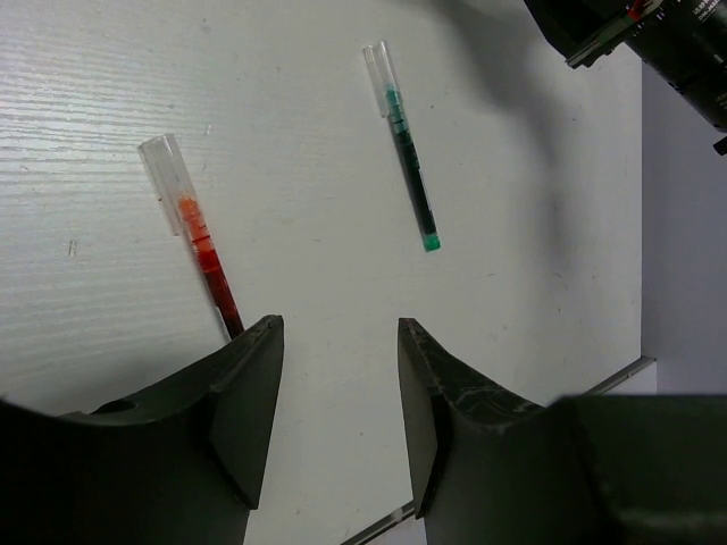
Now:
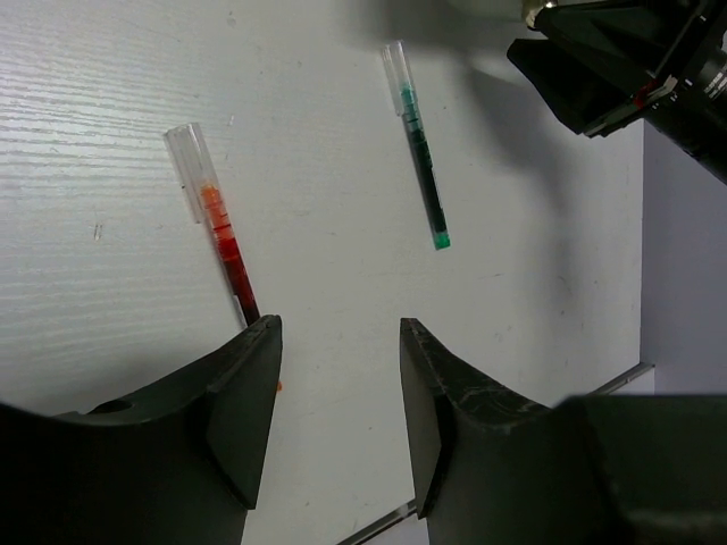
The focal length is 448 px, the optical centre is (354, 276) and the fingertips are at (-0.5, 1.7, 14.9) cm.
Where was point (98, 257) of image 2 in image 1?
[73, 273]
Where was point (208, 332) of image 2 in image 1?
[191, 344]
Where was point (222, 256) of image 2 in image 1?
[202, 268]
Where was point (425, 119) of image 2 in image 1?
[411, 119]
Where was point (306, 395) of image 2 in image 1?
[295, 403]
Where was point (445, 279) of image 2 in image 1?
[437, 281]
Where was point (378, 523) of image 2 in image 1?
[372, 528]
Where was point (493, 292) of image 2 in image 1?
[487, 292]
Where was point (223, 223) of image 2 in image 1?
[202, 234]
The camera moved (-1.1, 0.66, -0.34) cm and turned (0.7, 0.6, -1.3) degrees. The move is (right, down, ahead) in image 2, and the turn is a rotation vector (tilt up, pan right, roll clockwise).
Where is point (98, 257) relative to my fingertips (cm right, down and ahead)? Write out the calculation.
Match in image 1: (73, 273)
Lens distortion: small
Without the rotation = (73, 273) rotated by (-0.7, -0.6, 1.3) degrees = (67, 272)
Shift in x = 67 − 98 = -31 px
Pixels from centre = 67 − 354 = -287 px
Depth = (focal length × move right − pixels from centre × move ahead) / shift = (448 × (-1.1) − (-287) × (-0.34)) / (-31) = (-492.8 − 97.58) / (-31) = -590.38 / (-31) = 19.0 cm
Right of the camera ≈ -11.0 cm
Down from the camera ≈ -0.9 cm
Offset = (right, down, depth) − fingertips = (-11.0, -0.9, 19.0) − (-0.5, 1.7, 14.9) = (-10.5, -2.6, 4.1) cm
Between the fingers? no
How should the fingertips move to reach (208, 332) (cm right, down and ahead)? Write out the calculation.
Match in image 1: (191, 344)
Lens distortion: small
Without the rotation = (191, 344) rotated by (-0.7, -0.6, 1.3) degrees = (184, 346)
Shift in x = 184 − 208 = -24 px
Pixels from centre = 184 − 354 = -170 px
Depth = (focal length × move right − pixels from centre × move ahead) / shift = (448 × (-1.1) − (-170) × (-0.34)) / (-24) = (-492.8 − 57.8) / (-24) = -550.6 / (-24) = 22.9 cm
Right of the camera = (x − centre x) × depth / focal length = (208 − 354) × 22.9 / 448 = -7.5 cm
Down from the camera = (y − centre y) × depth / focal length = (332 − 276) × 22.9 / 448 = 2.9 cm
Offset = (right, down, depth) − fingertips = (-7.5, 2.9, 22.9) − (-0.5, 1.7, 14.9) = (-7.0, 1.2, 8.0) cm
Between the fingers? no
